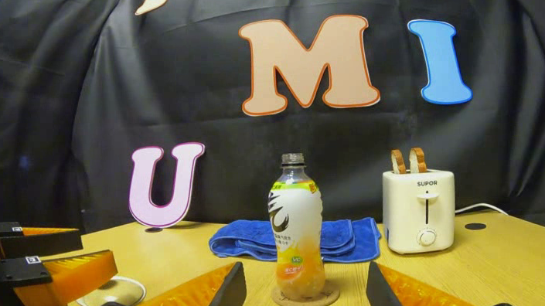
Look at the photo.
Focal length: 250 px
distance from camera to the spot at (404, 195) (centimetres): 37.1
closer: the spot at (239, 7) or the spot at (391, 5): spot at (391, 5)
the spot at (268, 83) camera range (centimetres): 66.6
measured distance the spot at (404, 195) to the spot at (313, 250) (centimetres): 21.1
